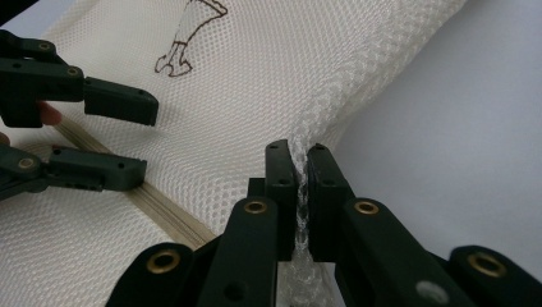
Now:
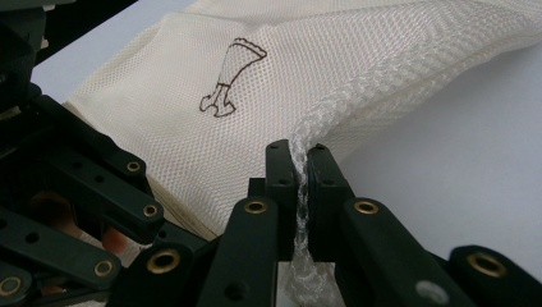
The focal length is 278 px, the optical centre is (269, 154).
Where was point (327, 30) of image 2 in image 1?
out of view
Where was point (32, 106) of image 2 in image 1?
out of view
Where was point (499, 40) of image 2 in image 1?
out of view
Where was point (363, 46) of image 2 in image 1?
out of view
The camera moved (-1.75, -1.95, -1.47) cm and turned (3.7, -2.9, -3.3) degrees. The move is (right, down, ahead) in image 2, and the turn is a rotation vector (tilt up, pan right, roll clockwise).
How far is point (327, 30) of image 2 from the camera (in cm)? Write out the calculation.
Same point in image 1: out of view, so can't triangulate
Depth ≈ 19.6 cm
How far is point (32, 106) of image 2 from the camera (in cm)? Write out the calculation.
Same point in image 1: out of view, so can't triangulate
Depth ≈ 14.8 cm
